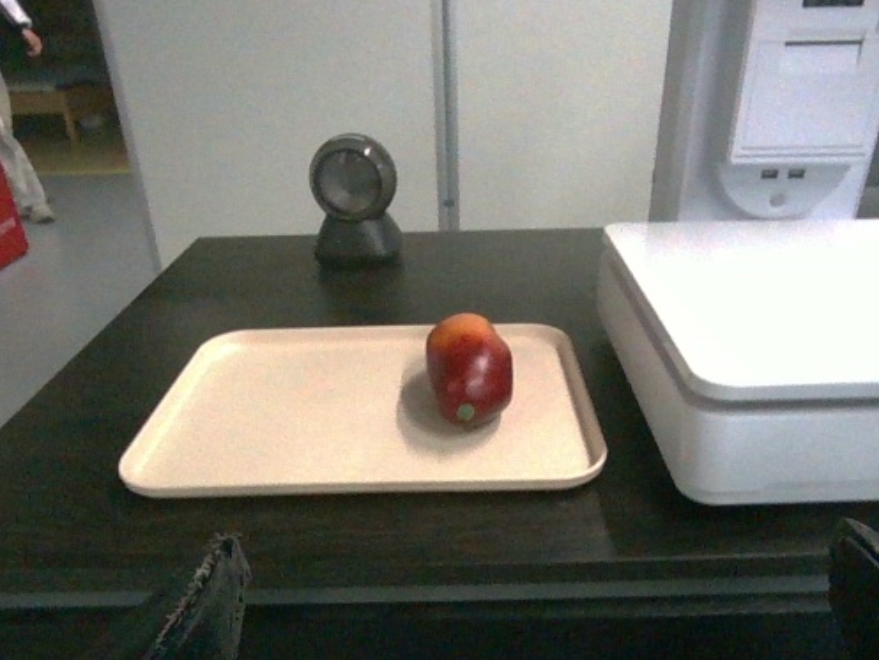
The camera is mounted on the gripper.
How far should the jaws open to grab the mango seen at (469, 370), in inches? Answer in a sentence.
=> The mango seen at (469, 370) is roughly 2.3in across.
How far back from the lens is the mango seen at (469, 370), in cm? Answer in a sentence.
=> The mango seen at (469, 370) has a depth from the camera of 46.1cm.
